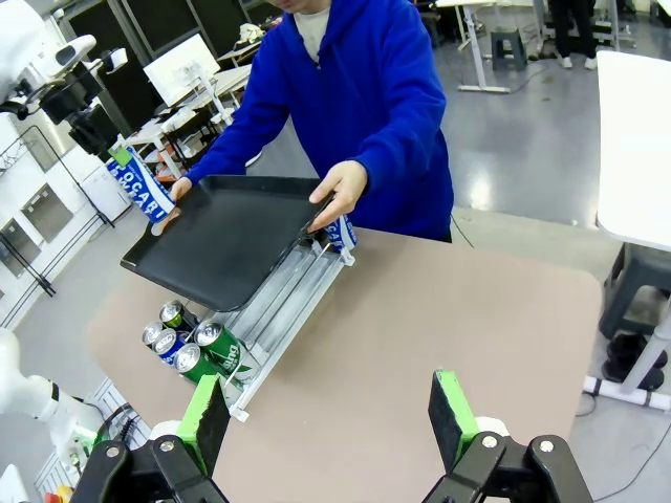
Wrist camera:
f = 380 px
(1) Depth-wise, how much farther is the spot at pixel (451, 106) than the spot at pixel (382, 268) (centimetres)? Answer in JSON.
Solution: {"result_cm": 226}
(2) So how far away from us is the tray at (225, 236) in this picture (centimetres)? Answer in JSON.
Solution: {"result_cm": 65}
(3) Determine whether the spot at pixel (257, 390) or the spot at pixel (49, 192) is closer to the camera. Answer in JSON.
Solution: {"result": "spot at pixel (257, 390)"}
